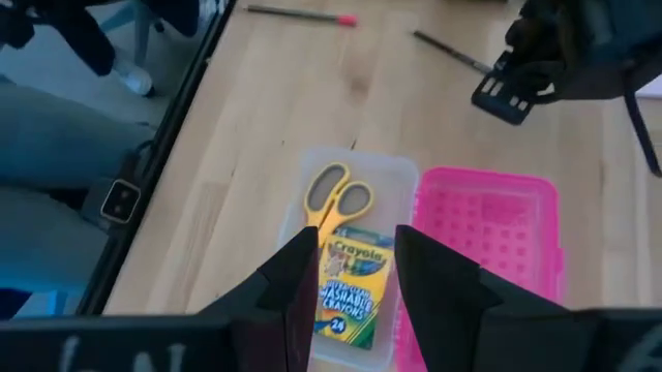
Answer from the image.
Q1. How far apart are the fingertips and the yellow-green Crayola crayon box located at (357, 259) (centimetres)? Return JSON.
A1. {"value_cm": 23.9}

